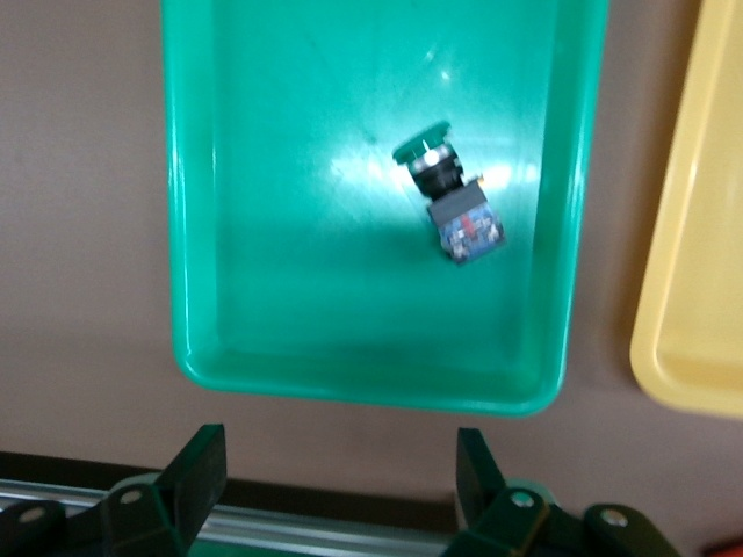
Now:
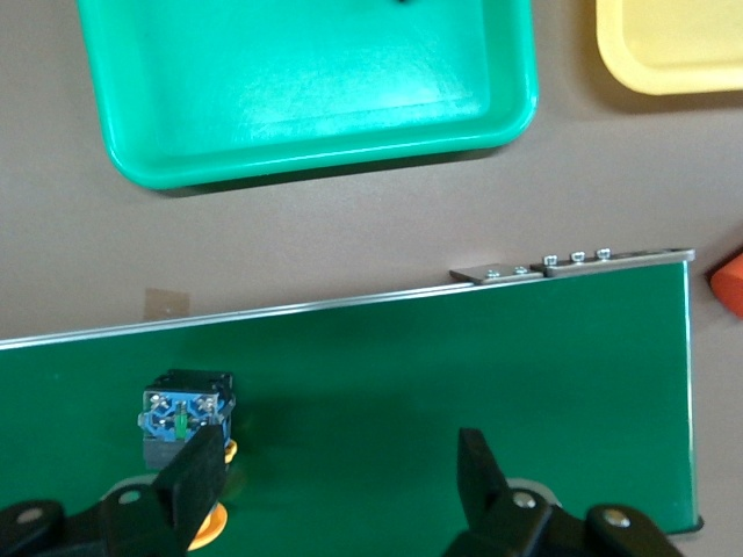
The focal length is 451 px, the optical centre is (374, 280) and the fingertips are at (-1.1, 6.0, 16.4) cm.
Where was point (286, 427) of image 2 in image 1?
out of view
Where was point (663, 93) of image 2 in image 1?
[684, 409]
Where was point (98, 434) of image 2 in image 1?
out of view
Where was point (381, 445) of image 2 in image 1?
out of view
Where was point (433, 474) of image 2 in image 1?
out of view
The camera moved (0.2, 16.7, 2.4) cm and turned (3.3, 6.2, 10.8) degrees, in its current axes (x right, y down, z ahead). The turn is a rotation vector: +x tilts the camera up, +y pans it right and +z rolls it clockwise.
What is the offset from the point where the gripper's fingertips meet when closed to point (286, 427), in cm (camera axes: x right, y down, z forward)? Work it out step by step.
Same point in image 1: out of view, so can't triangulate
Depth by eye ≈ 23.1 cm
Right of the camera = (x - centre x) × depth / focal length = (286 - 374) × 23.1 / 451 = -4.5 cm
Down from the camera = (y - centre y) × depth / focal length = (427 - 280) × 23.1 / 451 = 7.5 cm
Offset = (right, down, depth) - fingertips = (-4.5, 7.5, 23.1) - (-1.1, 6.0, 16.4) = (-3.4, 1.5, 6.7) cm
Between the fingers? no
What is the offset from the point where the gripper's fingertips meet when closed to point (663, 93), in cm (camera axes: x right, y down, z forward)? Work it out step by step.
Same point in image 1: (684, 409)
Lens distortion: small
Corrected for the turn = (684, 409) rotated by (-3.3, -6.2, -10.8) degrees = (640, 375)
Shift in y = 375 - 93 = 282 px
Pixels from centre = 375 - 280 = 95 px
Depth = (focal length × move down - pixels from centre × move ahead) / shift = (451 × 16.7 - 95 × 2.4) / 282 = (7531.7 - 228) / 282 = 7303.7 / 282 = 25.9 cm
Right of the camera ≈ 16.8 cm
Down from the camera ≈ -10.9 cm
Offset = (right, down, depth) - fingertips = (16.8, -10.9, 25.9) - (-1.1, 6.0, 16.4) = (17.9, -16.9, 9.5) cm
Between the fingers? no
